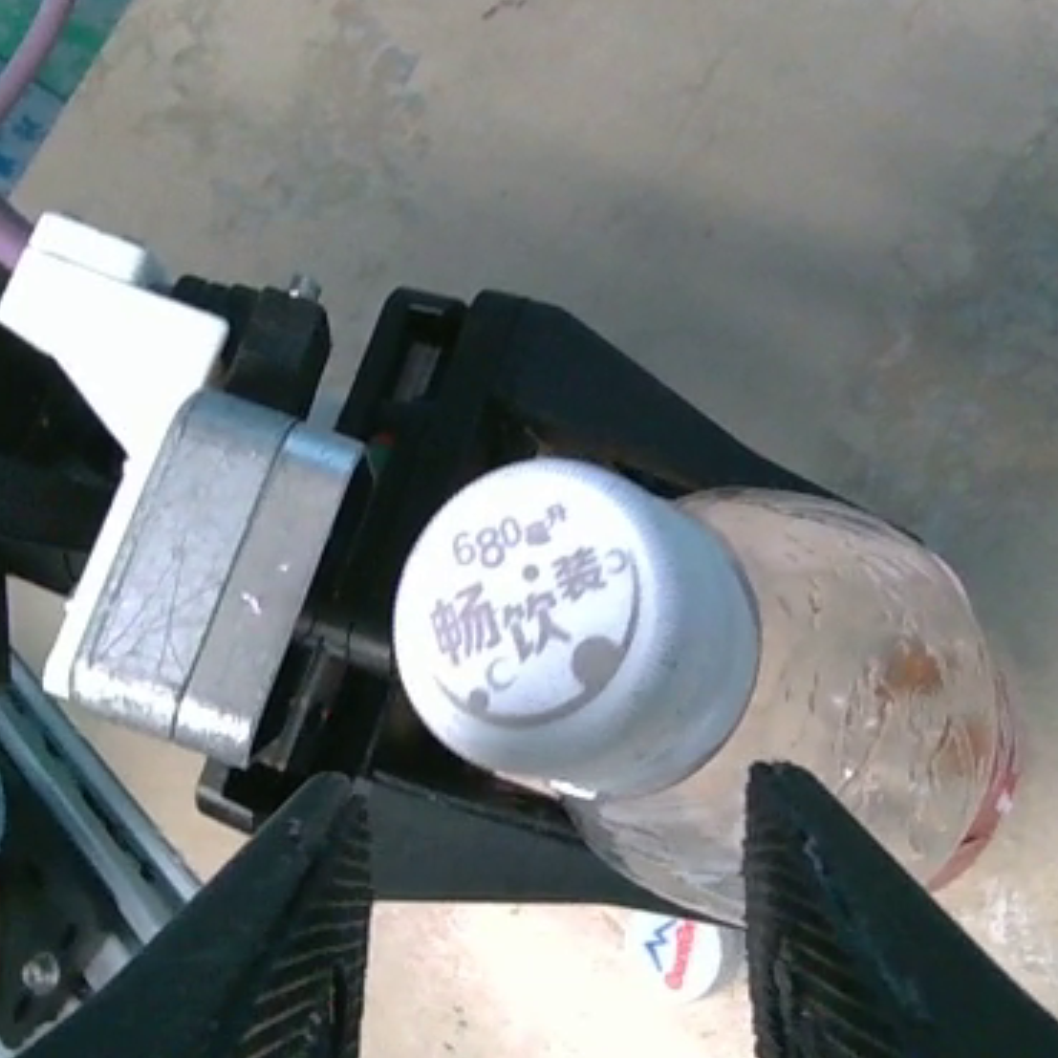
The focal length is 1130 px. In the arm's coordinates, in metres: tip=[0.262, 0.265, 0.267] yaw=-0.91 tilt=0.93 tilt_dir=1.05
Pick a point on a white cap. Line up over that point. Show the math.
White cap: pixel (577, 623)
Where the gripper would land: (982, 846)
Error right in the image ≈ 0.002 m
Error up in the image ≈ 0.017 m
Image right, in the arm's axes = (cos(yaw), sin(yaw)) = (cos(-0.91), sin(-0.91)) = (0.614, -0.790)
Image up, in the arm's axes = (-sin(yaw), cos(yaw)) = (0.790, 0.614)
Move = error right × image right + error up × image up = 0.002 × (0.614, -0.790) + 0.017 × (0.790, 0.614) = (0.015, 0.009) m
Target = tip + move = (0.262, 0.265) + (0.015, 0.009) = (0.277, 0.274) m
Length of the move = √(0.015² + 0.009²) = 0.017 m
Already lined up (within 0.02 m)? 0.017 < 0.02, so yes
